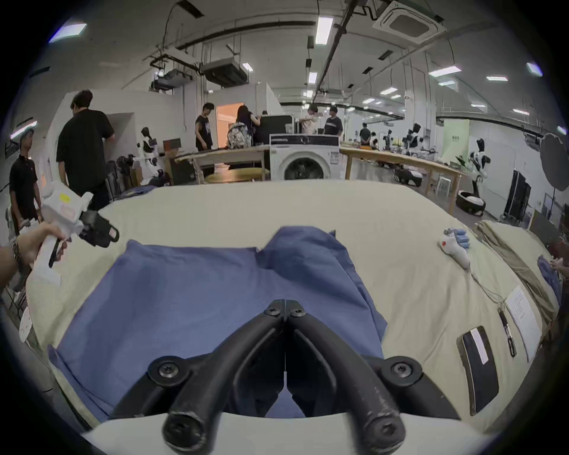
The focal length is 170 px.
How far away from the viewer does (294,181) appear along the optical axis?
0.928m

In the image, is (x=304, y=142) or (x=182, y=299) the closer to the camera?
(x=182, y=299)

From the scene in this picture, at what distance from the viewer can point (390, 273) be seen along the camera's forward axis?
29.3 centimetres

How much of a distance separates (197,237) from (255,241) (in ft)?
0.546

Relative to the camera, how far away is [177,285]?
275mm

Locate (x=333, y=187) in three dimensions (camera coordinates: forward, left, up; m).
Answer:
(0.811, -0.248, 0.201)

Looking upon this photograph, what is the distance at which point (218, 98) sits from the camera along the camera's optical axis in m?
4.891

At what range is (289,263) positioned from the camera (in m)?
0.297

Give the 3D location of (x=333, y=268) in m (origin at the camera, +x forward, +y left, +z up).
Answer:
(0.276, -0.084, -0.070)

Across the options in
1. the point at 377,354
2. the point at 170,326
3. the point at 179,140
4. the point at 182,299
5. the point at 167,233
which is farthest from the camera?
the point at 179,140

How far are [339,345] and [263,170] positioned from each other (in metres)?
1.766

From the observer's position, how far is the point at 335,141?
125.7cm

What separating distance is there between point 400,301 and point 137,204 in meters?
1.134

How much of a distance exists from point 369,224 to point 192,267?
0.489 m

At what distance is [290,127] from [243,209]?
1.482 meters

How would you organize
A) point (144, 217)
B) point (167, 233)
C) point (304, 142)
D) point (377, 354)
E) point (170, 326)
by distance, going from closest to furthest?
point (377, 354) → point (170, 326) → point (167, 233) → point (144, 217) → point (304, 142)

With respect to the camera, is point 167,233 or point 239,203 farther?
point 239,203

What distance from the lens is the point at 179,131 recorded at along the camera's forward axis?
4705 millimetres

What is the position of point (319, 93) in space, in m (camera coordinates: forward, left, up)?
(6.211, -1.671, 6.369)

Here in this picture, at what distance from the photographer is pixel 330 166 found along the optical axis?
1368 millimetres

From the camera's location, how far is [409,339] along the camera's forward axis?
168mm

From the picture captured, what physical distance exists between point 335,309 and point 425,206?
0.728 m

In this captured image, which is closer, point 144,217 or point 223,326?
point 223,326
